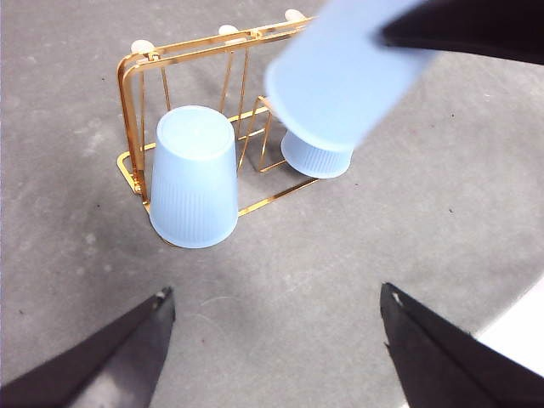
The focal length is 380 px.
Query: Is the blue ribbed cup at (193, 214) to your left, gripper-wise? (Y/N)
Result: Y
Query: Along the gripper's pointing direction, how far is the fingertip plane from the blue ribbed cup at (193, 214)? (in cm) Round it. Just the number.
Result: 19
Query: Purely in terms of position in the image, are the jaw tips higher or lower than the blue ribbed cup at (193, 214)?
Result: lower
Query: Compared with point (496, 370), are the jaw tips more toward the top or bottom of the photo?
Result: top
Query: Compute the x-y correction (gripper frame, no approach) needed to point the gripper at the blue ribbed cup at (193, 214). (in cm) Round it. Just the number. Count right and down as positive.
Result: (-7, 5)
